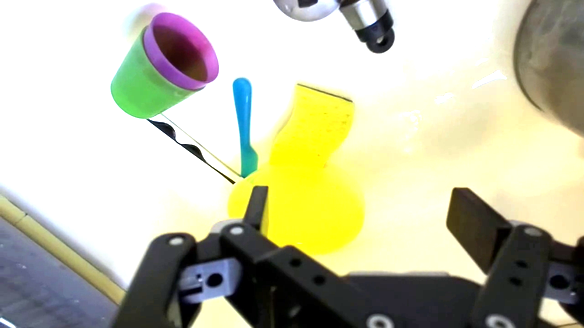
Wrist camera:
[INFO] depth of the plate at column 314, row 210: 46.6 cm
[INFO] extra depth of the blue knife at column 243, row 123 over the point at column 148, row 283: 32.6 cm
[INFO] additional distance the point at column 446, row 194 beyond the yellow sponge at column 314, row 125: 6.7 cm
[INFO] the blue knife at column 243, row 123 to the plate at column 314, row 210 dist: 15.5 cm
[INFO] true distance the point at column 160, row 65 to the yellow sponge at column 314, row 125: 17.3 cm
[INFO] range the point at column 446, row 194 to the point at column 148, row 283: 44.0 cm
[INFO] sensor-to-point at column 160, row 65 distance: 30.1 cm
